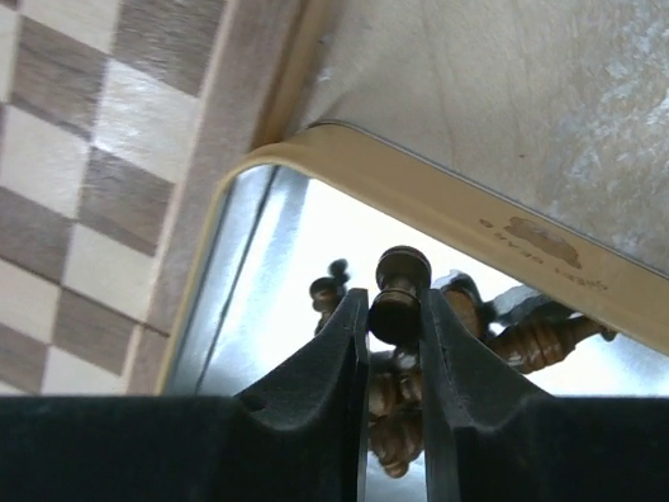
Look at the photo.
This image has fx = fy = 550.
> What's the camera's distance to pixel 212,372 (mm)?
240
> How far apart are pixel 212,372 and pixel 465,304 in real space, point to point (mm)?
114
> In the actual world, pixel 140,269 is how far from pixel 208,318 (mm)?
29
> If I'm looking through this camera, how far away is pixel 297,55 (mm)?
169
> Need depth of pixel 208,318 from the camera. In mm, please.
207
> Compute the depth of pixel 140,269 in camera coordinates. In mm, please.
203
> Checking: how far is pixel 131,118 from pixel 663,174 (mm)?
173
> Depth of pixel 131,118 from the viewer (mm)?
183
